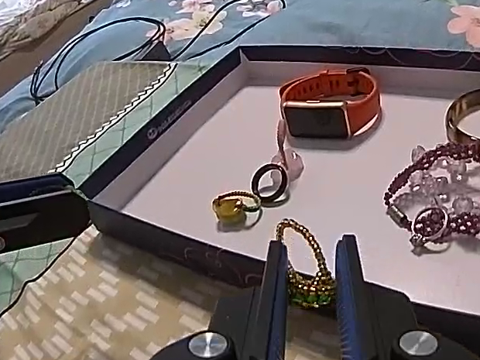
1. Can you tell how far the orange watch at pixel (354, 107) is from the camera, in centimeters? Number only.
28.3
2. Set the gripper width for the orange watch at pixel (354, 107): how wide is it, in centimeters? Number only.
6.1
